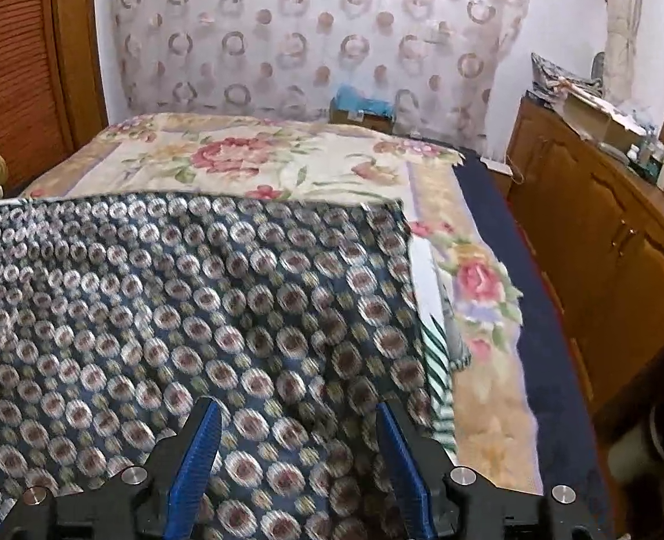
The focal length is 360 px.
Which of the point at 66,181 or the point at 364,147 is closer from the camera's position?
the point at 66,181

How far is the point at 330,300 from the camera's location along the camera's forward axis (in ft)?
0.66

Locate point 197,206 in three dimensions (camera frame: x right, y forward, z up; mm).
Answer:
(-93, 238, 47)

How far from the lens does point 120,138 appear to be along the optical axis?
3.402 feet

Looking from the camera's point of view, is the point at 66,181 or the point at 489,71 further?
the point at 489,71

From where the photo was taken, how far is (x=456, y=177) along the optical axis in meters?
1.11

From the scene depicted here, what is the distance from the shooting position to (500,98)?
5.616 feet

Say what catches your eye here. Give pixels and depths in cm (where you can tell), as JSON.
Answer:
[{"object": "floral bedspread", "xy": [255, 152], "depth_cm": 102.7}, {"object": "wooden sideboard", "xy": [608, 245]}]

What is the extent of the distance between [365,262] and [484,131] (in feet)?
6.47

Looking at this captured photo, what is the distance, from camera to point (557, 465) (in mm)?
408

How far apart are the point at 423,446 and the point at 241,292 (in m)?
0.15

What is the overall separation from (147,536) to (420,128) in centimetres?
203.8

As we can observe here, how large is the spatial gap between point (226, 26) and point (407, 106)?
1.03 metres

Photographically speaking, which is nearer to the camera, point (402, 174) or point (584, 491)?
point (584, 491)

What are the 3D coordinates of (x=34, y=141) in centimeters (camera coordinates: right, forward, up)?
(-91.6, 80.5, 45.5)

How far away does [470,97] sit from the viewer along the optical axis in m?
1.69

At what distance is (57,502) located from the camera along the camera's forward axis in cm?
5.2

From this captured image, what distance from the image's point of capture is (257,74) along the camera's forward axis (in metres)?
1.68
